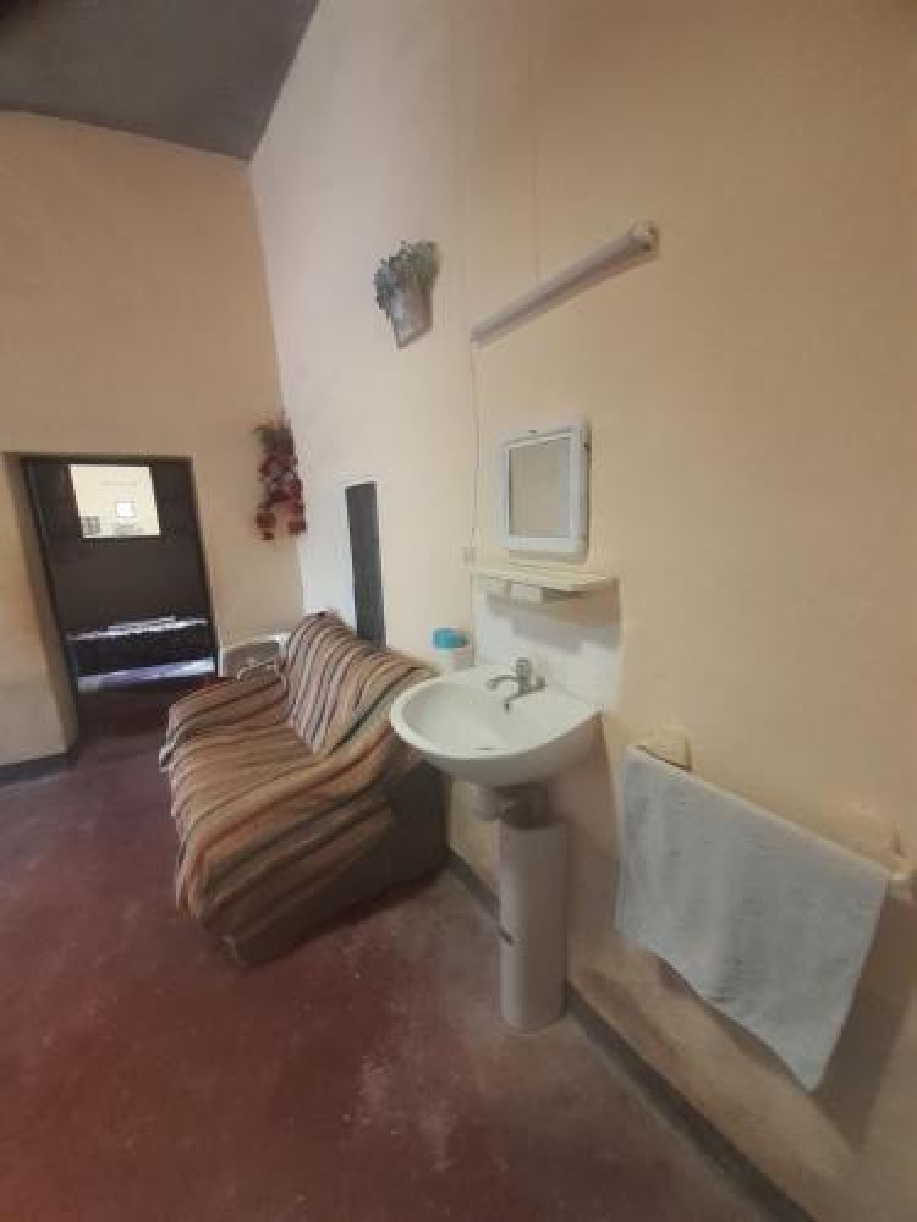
> How much length does the doorway have?
Options: 1.22 meters | 3.74 meters | 2.57 meters | 1.77 meters
1.77 meters
> What's the distance from my viewpoint to the striped sofa cover?
Options: 2.65 meters | 1.76 meters
1.76 meters
> how far away is the striped sofa cover seen at x=297, y=793 from the doorway seen at x=123, y=578
Options: 15.59 meters | 7.36 meters | 3.48 meters | 1.64 meters
3.48 meters
